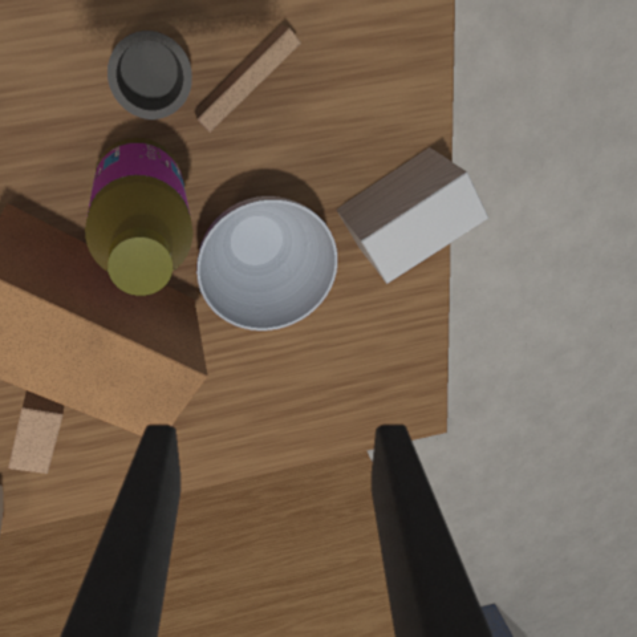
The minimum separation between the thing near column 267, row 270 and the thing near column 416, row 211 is 1.5 cm.
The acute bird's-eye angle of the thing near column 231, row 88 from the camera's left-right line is 39°.
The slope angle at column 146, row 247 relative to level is 1°.
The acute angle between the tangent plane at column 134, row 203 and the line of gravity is 29°.
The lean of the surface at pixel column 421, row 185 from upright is 0°.
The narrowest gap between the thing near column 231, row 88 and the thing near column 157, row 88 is 1.3 cm.
